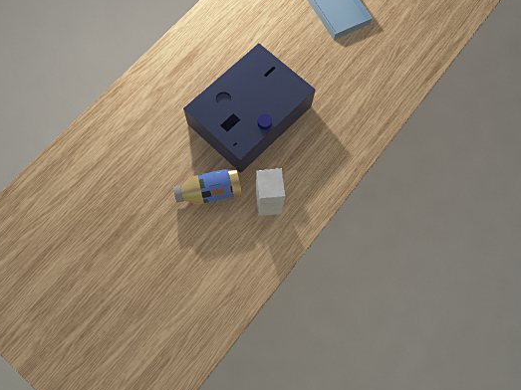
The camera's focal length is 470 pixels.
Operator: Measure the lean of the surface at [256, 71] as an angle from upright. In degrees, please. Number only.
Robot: 90
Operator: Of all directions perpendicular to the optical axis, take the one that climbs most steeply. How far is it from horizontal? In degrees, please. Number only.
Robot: 18
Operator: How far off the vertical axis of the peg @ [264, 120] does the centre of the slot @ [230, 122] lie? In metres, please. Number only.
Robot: 0.062
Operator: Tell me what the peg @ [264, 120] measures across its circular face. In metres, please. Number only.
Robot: 0.026
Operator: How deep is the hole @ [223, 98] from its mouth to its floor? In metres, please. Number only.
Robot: 0.006
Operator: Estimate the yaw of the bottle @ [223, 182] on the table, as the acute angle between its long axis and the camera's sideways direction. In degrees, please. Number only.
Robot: 14
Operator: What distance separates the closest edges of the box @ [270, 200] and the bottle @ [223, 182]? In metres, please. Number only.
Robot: 0.027
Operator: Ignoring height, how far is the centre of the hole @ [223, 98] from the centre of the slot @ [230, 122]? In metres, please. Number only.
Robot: 0.052
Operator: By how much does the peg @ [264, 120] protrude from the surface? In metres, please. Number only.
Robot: 0.013
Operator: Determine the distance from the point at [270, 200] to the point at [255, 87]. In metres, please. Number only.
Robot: 0.233
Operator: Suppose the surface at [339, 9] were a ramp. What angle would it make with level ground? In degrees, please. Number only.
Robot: 0
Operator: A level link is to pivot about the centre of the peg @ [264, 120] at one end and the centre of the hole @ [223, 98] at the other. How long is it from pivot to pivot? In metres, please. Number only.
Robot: 0.092
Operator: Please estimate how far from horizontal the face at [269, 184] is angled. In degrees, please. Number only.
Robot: 0
